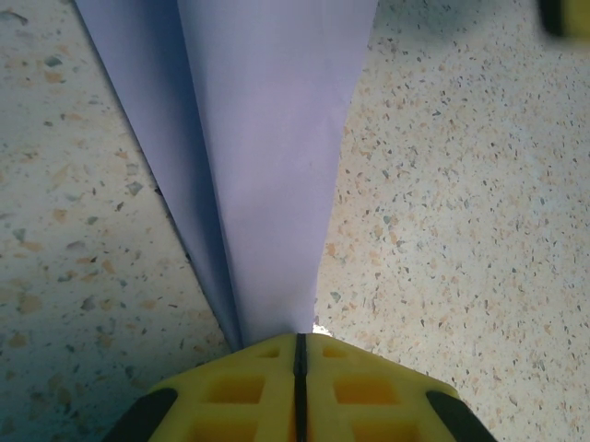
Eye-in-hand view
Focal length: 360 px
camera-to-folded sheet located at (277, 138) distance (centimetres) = 9
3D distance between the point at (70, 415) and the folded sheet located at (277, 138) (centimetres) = 8
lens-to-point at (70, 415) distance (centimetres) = 7
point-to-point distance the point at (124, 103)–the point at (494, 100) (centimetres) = 16
